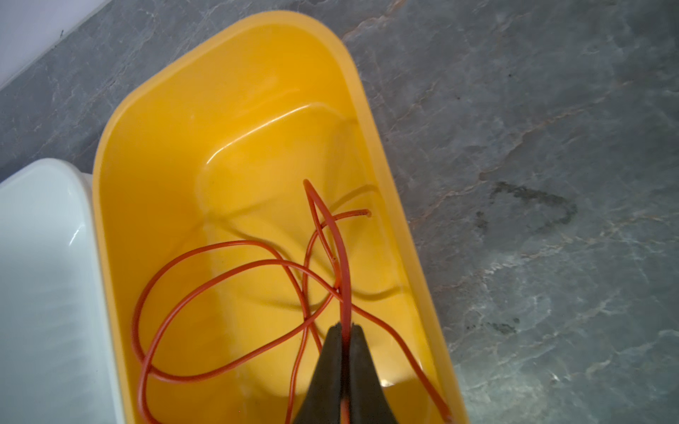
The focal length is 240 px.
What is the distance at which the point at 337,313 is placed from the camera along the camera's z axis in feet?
0.518

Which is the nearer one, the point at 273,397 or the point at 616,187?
the point at 616,187

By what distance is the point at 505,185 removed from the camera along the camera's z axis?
5.43 inches

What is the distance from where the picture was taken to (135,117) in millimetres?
137

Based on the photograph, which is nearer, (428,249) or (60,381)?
(428,249)

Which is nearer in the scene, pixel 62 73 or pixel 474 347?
pixel 474 347

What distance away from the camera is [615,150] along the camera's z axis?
124mm

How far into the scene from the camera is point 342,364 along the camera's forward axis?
0.074 meters

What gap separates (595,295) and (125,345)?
0.251 m

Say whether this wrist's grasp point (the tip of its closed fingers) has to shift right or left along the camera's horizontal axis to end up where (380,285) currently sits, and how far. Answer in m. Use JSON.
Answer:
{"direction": "right", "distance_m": 0.025}

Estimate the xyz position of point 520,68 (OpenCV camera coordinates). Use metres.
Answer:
(0.102, -0.074, 0.138)

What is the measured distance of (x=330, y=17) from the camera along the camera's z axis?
17.2 cm

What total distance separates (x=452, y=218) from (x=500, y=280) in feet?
0.135

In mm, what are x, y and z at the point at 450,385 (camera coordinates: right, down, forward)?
(36, 58, 82)

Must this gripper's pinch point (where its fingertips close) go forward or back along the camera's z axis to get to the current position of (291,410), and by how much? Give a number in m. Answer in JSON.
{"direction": "back", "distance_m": 0.037}

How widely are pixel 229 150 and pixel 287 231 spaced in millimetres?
75

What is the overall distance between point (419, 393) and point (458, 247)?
86 millimetres

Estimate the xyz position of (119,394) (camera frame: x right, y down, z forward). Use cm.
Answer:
(-11.8, 9.4, 12.5)

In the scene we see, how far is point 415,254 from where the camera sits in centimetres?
8.6

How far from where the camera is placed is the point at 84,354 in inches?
8.73

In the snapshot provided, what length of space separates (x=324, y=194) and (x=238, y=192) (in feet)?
0.230

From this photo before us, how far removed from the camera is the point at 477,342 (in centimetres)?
13.9

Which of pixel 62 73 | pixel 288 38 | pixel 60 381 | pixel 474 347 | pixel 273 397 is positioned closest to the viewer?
pixel 288 38

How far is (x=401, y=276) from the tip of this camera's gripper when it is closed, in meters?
0.064

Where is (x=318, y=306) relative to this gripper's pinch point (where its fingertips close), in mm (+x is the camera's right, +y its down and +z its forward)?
(-16, 15, 68)

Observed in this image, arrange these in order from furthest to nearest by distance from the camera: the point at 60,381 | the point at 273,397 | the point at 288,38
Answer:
the point at 60,381, the point at 273,397, the point at 288,38

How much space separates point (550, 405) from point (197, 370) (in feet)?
0.679
